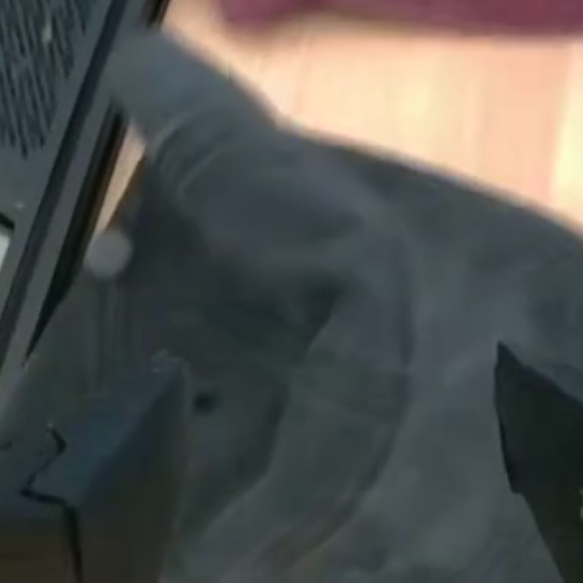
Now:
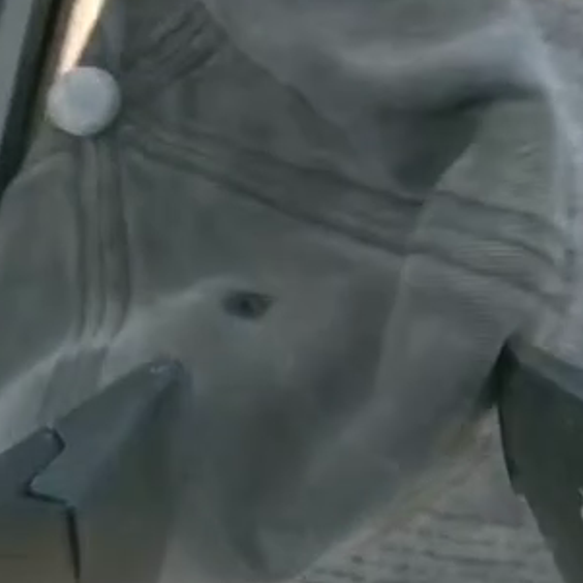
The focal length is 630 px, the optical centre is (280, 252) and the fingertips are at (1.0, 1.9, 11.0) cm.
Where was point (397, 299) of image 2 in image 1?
[286, 410]
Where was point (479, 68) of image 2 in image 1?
[336, 269]
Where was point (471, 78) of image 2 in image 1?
[332, 275]
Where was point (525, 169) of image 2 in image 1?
[364, 334]
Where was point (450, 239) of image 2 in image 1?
[319, 375]
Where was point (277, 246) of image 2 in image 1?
[231, 362]
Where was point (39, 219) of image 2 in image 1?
[73, 336]
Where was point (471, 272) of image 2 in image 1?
[331, 399]
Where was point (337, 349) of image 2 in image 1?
[257, 434]
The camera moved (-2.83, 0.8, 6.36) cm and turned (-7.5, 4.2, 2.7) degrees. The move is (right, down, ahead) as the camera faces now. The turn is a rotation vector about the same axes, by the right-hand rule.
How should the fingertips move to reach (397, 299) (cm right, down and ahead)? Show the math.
Match in image 1: (286, 410)
Lens distortion: small
With the camera's turn undone = (286, 410) rotated by (7.5, -4.2, -2.7) degrees = (245, 325)
Parallax in x = 245 - 397 = -152 px
Pixels from centre = 245 - 280 = -35 px
Depth = (focal length * move right - pixels from centre * move ahead) / parallax = (630 * (-2.83) - (-35) * 6.36) / (-152) = (-1782.9 - (-222.6)) / (-152) = -1560.3 / (-152) = 10.3 cm
Right of the camera = (x - centre x) * depth / focal length = (397 - 280) * 10.3 / 630 = 1.9 cm
Down from the camera = (y - centre y) * depth / focal length = (299 - 252) * 10.3 / 630 = 0.8 cm
Offset = (right, down, depth) - fingertips = (1.9, 0.8, 10.3) - (1.0, 1.9, 11.0) = (0.9, -1.1, -0.7) cm
Between the fingers? maybe
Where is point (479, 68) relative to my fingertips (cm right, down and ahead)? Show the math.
Match in image 1: (336, 269)
Lens distortion: small
With the camera's turn undone = (336, 269) rotated by (7.5, -4.2, -2.7) degrees = (289, 185)
Parallax in x = 289 - 479 = -190 px
Pixels from centre = 289 - 280 = 9 px
Depth = (focal length * move right - pixels from centre * move ahead) / parallax = (630 * (-2.83) - 9 * 6.36) / (-190) = (-1782.9 - 57.24) / (-190) = -1840.14 / (-190) = 9.7 cm
Right of the camera = (x - centre x) * depth / focal length = (479 - 280) * 9.7 / 630 = 3.1 cm
Down from the camera = (y - centre y) * depth / focal length = (68 - 252) * 9.7 / 630 = -2.8 cm
Offset = (right, down, depth) - fingertips = (3.1, -2.8, 9.7) - (1.0, 1.9, 11.0) = (2.1, -4.7, -1.3) cm
Between the fingers? no
